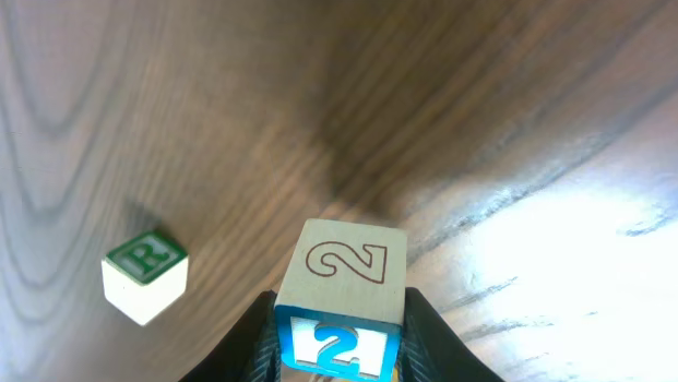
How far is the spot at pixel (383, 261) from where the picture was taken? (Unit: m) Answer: 0.092
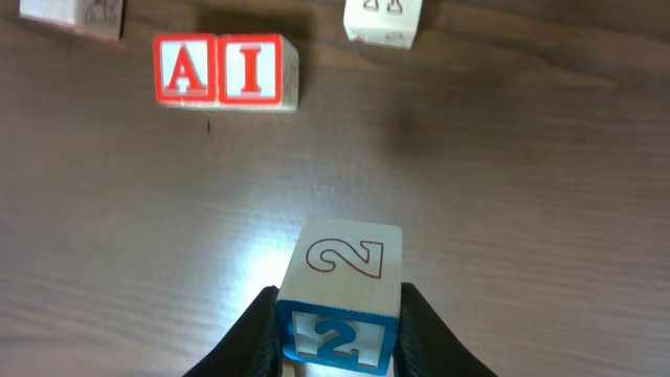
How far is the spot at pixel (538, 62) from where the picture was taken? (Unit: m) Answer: 0.157
